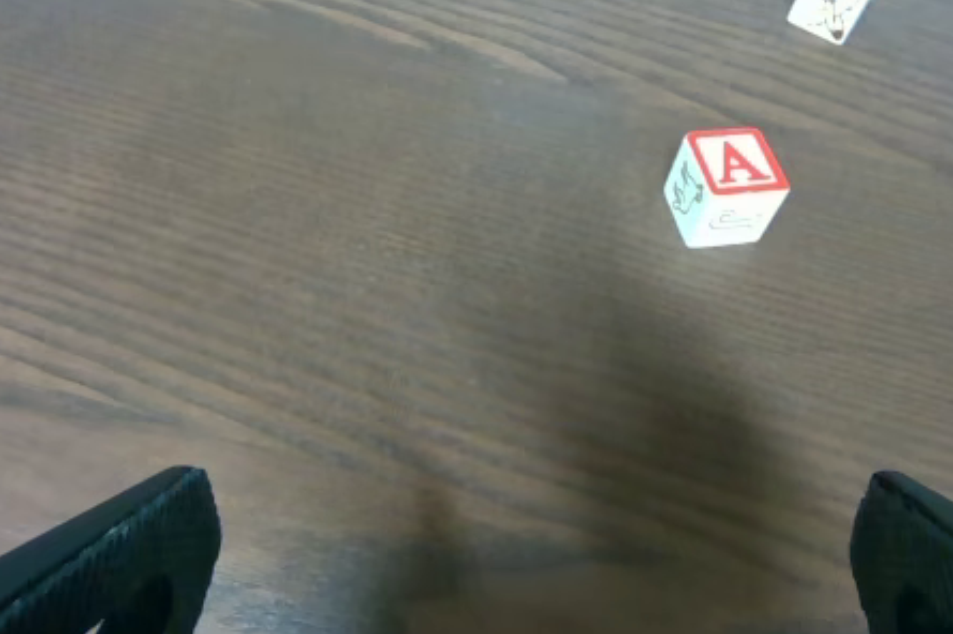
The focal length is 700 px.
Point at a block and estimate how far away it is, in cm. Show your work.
Location: (727, 187)
Edges: (664, 193), (786, 180)
Apparent size = √((786 − 664)² + (193 − 180)²) = 123 px
Actual size ≈ 4.3 cm
Distance = focal length × actual size ÷ apparent size = 700 × 4.3 ÷ 123 = 24.5 cm
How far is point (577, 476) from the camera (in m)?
0.201
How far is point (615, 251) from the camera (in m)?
0.248
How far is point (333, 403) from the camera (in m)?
0.205
